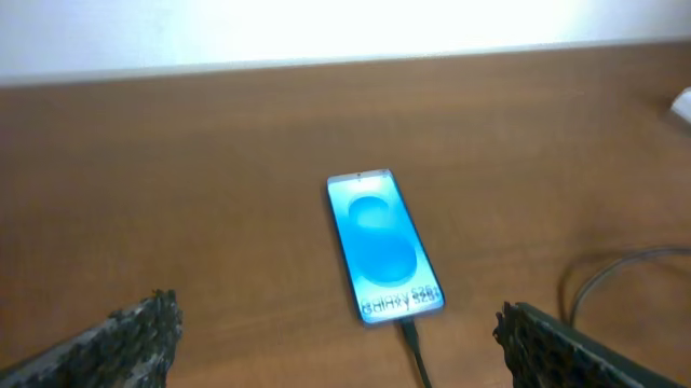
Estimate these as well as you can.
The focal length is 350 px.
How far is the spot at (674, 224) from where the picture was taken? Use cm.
37.6
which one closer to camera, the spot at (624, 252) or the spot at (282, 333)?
spot at (282, 333)
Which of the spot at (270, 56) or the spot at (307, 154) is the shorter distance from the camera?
spot at (307, 154)
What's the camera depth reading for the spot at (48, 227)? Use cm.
33.7
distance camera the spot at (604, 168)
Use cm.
43.0
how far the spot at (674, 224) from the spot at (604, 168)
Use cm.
9.2
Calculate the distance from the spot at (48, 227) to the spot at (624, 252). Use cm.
57.2
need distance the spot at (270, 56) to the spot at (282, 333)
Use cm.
41.6
